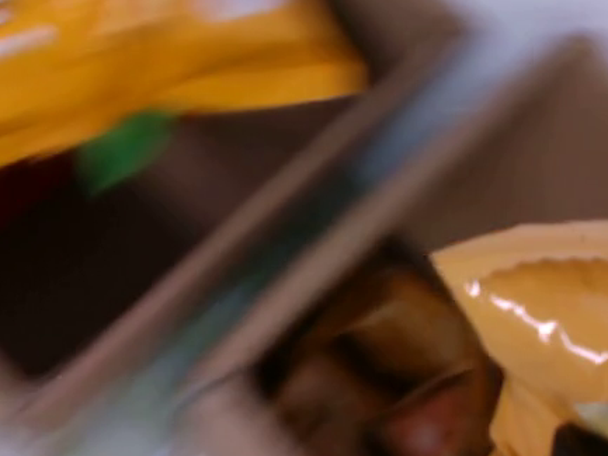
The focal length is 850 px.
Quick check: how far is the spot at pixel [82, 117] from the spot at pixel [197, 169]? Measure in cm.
17.0 centimetres
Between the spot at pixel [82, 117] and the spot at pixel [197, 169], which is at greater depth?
the spot at pixel [197, 169]
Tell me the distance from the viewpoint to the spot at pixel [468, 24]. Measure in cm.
37.0 centimetres
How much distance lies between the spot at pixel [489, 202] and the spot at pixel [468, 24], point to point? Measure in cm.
8.5 centimetres
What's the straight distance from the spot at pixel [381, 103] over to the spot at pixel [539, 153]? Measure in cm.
7.8 centimetres
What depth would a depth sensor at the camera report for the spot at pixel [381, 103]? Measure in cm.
33.2 centimetres
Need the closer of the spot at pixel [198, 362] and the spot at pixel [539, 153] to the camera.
the spot at pixel [539, 153]
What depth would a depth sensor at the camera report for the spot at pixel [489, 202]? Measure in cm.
40.5 centimetres
